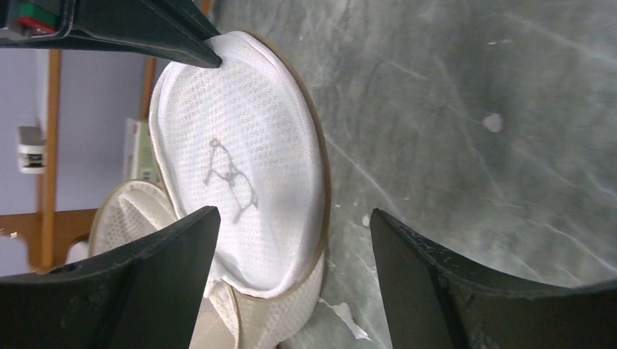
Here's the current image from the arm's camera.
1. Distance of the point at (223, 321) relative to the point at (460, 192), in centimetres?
18.9 centimetres
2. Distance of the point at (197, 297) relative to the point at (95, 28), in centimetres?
10.4 centimetres
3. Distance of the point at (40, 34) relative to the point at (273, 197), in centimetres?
11.1 centimetres
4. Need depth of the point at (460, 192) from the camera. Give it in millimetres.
186 millimetres
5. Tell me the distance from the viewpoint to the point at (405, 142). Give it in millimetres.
211 millimetres
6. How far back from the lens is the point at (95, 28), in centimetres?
10.9 centimetres
